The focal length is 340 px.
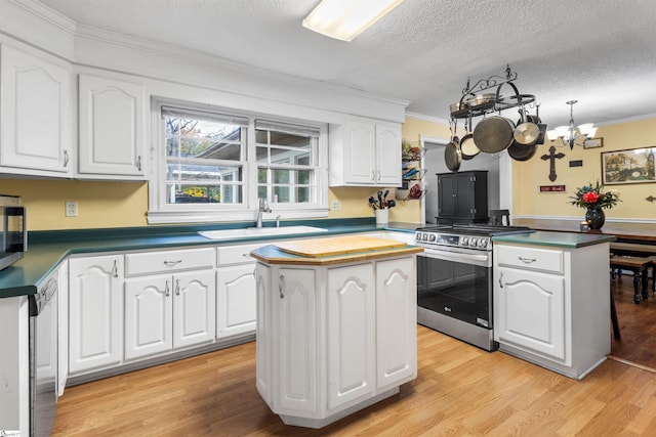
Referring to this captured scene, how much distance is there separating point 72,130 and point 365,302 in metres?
2.20

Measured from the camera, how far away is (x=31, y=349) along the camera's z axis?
1303mm

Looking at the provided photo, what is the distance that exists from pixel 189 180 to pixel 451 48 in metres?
2.39

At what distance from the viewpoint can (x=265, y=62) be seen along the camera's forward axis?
2863 millimetres

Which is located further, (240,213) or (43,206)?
(240,213)

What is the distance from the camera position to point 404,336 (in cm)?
191

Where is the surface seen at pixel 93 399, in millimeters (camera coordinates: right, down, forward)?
(-1357, 1051, 1996)

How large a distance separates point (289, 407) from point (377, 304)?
65 centimetres

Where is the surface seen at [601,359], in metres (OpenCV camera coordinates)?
(1.90, 0.98, 2.39)

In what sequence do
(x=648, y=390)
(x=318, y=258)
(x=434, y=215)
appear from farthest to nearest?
1. (x=434, y=215)
2. (x=648, y=390)
3. (x=318, y=258)

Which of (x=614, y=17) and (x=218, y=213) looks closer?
(x=614, y=17)

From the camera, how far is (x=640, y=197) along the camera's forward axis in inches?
193

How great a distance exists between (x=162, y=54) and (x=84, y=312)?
1881mm

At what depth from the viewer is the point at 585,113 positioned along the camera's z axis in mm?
4578

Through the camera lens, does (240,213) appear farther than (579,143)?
No

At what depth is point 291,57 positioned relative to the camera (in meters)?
2.76

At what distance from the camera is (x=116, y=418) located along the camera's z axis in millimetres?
1822

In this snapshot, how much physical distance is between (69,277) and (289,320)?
1.43 metres

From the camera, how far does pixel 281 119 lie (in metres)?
3.41

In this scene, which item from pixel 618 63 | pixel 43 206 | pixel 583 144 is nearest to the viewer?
pixel 43 206

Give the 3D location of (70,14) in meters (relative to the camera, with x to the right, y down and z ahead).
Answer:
(-1.59, -1.26, 2.13)

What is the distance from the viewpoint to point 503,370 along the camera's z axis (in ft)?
7.52

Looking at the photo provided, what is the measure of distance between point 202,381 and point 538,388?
6.81ft
